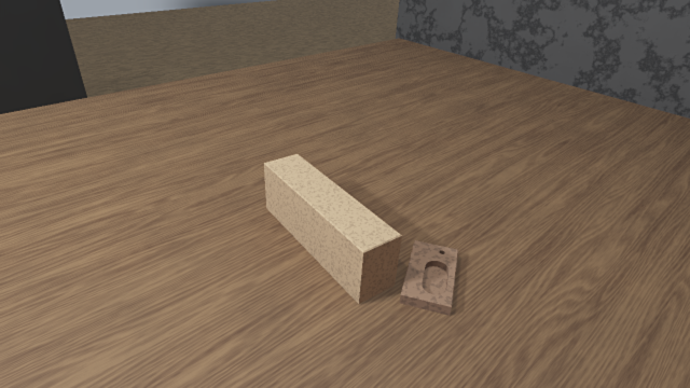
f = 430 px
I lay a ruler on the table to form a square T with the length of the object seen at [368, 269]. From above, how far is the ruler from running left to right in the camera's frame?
38°
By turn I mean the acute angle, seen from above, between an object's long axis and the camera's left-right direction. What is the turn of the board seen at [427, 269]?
74°
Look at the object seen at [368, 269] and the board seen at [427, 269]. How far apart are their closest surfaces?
0.007 m
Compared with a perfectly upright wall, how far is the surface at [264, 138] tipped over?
90°
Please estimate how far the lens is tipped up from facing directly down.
57°
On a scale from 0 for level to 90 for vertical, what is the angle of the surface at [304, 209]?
90°
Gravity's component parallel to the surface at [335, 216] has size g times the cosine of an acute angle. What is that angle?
90°
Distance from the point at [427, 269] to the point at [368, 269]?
0.066 m
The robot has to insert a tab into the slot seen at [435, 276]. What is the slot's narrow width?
0.018 m
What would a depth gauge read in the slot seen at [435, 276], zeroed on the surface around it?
0.006 m
